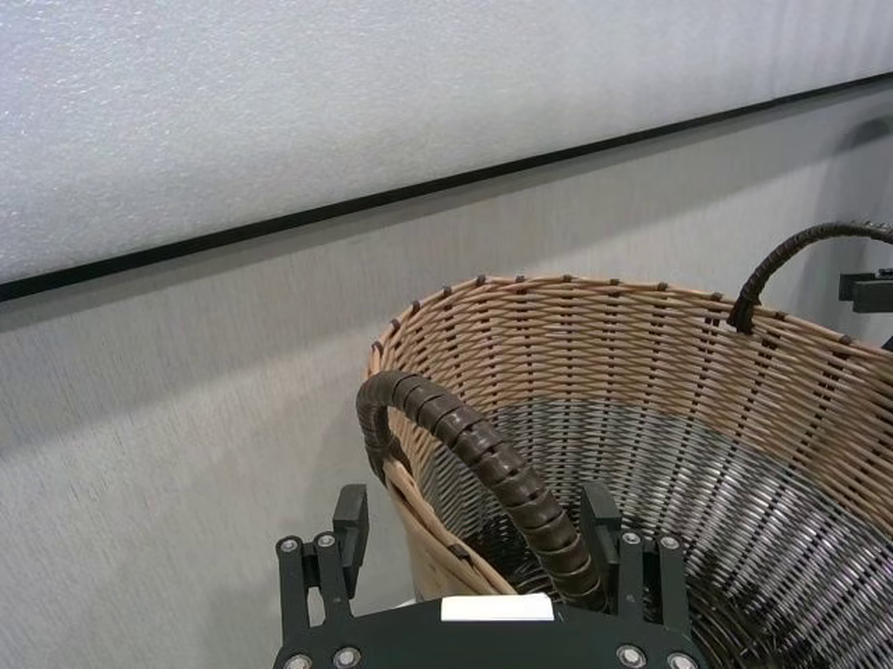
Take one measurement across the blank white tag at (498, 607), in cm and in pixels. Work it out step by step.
Physical size ≈ 2.2 cm
Edges: (441, 607), (551, 607)
Size in the image = 551 - 441 = 110 px
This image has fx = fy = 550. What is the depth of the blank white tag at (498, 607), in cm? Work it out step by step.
Distance from the camera = focal length * physical size / size in the image = 550 * 2.2 / 110 = 11.0 cm
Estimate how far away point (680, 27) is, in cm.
62.9
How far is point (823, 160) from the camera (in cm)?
98.2
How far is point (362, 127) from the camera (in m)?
0.451
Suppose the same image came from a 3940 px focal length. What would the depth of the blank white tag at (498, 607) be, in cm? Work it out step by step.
Distance from the camera = focal length * physical size / size in the image = 3940 * 2.2 / 110 = 78.8 cm
